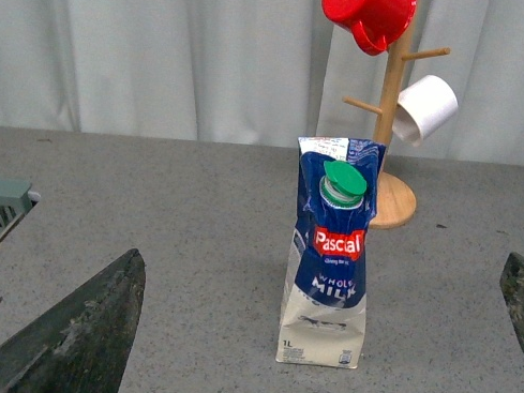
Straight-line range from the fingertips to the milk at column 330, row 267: 7.6 in.
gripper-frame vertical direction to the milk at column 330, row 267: Down.
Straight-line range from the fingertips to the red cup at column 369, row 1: 14.4 in.
